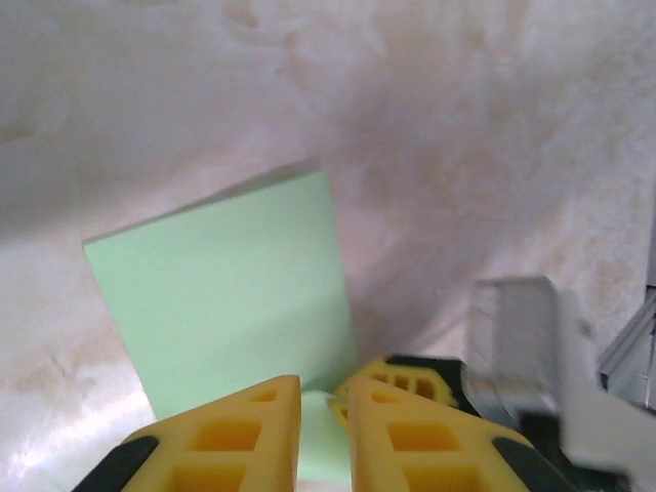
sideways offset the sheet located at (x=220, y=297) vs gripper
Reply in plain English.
Probably 42 mm left.
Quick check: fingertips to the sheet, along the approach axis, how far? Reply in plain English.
68 mm in the pointing direction.
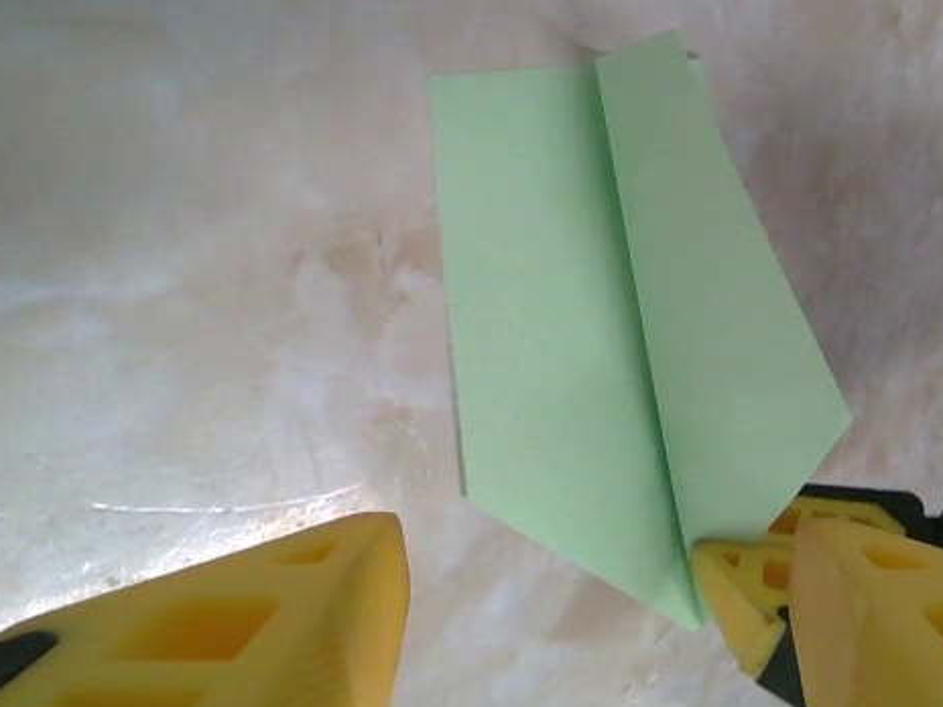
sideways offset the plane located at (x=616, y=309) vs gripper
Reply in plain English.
Probably 5 mm right.
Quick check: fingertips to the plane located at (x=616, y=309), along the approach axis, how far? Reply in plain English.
126 mm in the pointing direction.
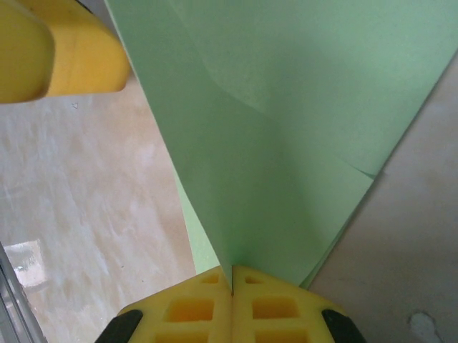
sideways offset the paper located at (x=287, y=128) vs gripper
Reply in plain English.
Probably 16 mm right.
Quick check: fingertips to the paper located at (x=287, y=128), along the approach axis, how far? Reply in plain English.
9 mm in the pointing direction.
